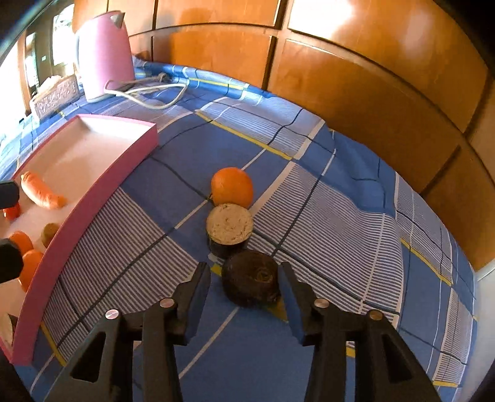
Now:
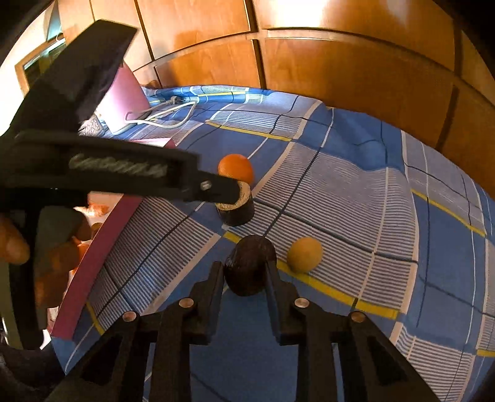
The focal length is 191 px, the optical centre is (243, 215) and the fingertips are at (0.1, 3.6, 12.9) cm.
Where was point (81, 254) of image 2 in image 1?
[32, 264]
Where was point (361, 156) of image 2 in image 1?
[359, 193]
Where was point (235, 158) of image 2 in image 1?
[235, 174]
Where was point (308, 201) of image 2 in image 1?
[306, 238]
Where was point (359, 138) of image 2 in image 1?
[358, 172]
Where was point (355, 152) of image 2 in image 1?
[353, 188]
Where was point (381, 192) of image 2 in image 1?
[375, 238]
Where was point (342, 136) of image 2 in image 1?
[342, 167]
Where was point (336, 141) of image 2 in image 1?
[337, 172]
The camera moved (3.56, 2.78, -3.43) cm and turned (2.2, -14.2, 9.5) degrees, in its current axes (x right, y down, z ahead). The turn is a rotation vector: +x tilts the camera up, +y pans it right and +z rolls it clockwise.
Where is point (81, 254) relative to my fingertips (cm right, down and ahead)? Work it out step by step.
Same point in image 1: (32, 264)
Lens distortion: too large to triangulate
Estimated depth ≈ 14.2 cm
Right of the camera ≈ -16.9 cm
Down from the camera ≈ 4.1 cm
Offset = (right, down, depth) − fingertips = (-16.9, 4.1, 14.2) − (0.1, 3.6, 12.9) = (-17.0, 0.5, 1.3) cm
If I closed now, would that point be between the fingertips? no
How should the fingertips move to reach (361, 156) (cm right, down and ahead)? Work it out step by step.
Same point in image 1: (359, 193)
Lens distortion: large, but it mostly cancels out here
Without the rotation = (359, 193) rotated by (-2.2, 14.2, -9.5) degrees = (429, 169)
Parallax in x = 429 − 361 = 68 px
Pixels from centre = 429 − 243 = 186 px
Depth = (focal length × move right − pixels from centre × move ahead) / parallax = (191 × 3.56 − 186 × (-3.43)) / 68 = (679.96 − (-637.98)) / 68 = 1317.94 / 68 = 19.4 cm
Right of the camera ≈ 14.6 cm
Down from the camera ≈ -7.3 cm
Offset = (right, down, depth) − fingertips = (14.6, -7.3, 19.4) − (0.1, 3.6, 12.9) = (14.5, -10.9, 6.5) cm
If I closed now, would that point be between the fingertips? no
